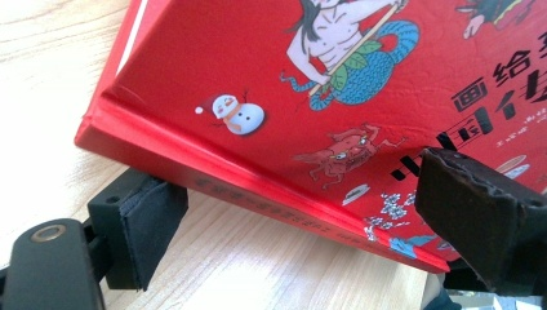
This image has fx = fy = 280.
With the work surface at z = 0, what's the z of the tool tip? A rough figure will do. roughly 77 mm
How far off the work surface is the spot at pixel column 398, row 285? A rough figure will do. roughly 0 mm
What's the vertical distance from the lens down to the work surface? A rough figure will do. roughly 151 mm
